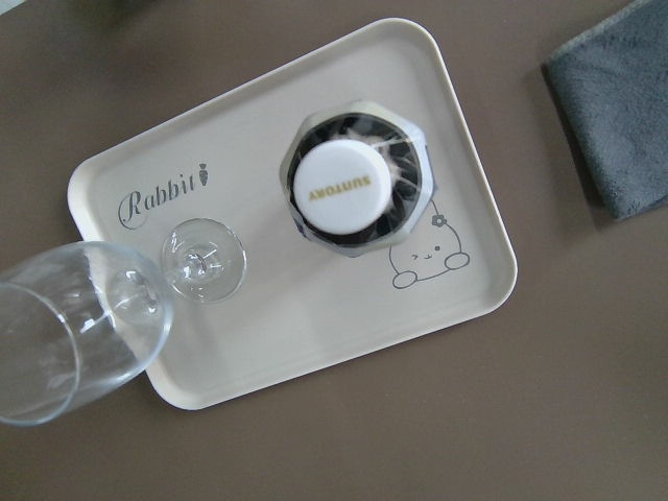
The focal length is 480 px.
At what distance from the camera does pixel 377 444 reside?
0.396 meters

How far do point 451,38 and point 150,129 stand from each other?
230 millimetres

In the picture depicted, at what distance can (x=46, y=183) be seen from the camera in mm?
396

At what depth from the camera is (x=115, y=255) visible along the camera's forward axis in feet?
0.801

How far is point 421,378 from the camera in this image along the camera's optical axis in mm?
381

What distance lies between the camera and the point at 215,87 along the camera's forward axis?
36.2 cm

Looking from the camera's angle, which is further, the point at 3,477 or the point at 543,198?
the point at 3,477

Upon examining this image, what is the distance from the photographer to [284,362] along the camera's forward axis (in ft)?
1.290

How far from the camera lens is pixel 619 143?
0.320 meters

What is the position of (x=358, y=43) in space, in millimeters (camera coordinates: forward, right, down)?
(339, 16, -145)

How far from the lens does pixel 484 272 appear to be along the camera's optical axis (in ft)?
1.169

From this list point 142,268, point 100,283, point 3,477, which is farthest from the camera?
point 3,477

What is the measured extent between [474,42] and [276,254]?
0.686ft

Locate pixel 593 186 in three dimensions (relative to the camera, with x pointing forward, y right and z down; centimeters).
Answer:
(33.7, 18.0, -4.4)

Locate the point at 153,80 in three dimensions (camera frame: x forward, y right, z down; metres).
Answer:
(0.368, -0.138, -0.128)

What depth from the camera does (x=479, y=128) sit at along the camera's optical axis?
34.1cm

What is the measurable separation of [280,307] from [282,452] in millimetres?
129

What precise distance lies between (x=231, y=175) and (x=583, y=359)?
0.300 meters

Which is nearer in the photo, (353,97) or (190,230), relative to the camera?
(353,97)

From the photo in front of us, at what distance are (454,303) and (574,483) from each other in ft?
0.572

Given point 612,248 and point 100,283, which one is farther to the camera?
point 612,248

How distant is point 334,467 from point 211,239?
21.6cm

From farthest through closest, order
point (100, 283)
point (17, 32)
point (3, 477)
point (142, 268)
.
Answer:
1. point (3, 477)
2. point (17, 32)
3. point (142, 268)
4. point (100, 283)
